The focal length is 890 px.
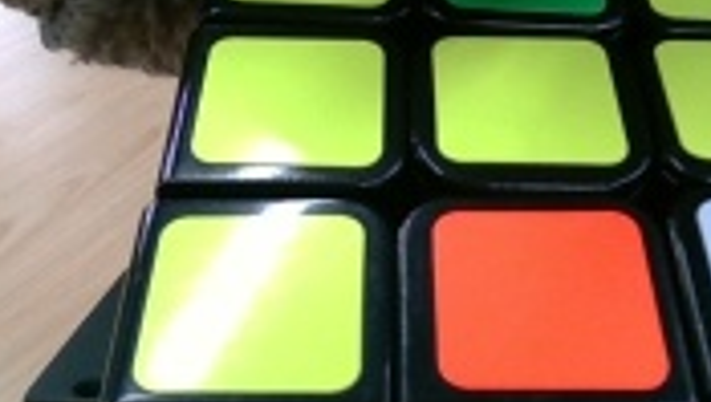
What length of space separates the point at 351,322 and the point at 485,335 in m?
0.010

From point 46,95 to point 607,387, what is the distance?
0.415 metres

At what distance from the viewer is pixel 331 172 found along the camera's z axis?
0.077 metres

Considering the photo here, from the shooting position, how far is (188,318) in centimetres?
6.7

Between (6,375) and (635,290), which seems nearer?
(635,290)

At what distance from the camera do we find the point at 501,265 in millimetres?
71

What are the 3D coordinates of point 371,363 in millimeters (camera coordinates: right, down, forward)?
(1, 12, 65)

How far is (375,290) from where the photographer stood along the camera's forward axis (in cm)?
6.9

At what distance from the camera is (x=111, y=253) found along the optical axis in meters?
0.324

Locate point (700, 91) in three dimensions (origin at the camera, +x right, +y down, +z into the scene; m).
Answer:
(0.032, -0.010, 0.083)

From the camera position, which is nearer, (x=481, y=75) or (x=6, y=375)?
(x=481, y=75)

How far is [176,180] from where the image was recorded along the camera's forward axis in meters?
0.076

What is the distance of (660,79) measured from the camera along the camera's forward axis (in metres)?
0.084

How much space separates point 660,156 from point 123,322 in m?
0.048

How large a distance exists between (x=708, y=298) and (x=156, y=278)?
0.143 ft

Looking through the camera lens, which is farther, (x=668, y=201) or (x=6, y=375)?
(x=6, y=375)

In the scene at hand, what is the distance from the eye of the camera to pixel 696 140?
79 millimetres

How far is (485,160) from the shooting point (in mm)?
78

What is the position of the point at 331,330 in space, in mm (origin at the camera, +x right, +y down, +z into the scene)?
(-2, 10, 67)

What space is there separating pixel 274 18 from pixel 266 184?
0.021m
